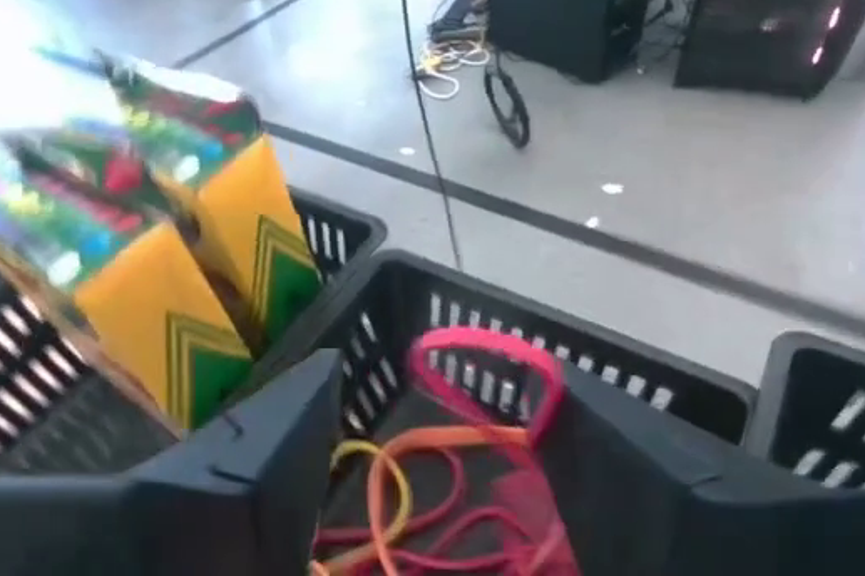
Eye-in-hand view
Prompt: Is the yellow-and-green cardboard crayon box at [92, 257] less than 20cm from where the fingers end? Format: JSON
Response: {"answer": true}

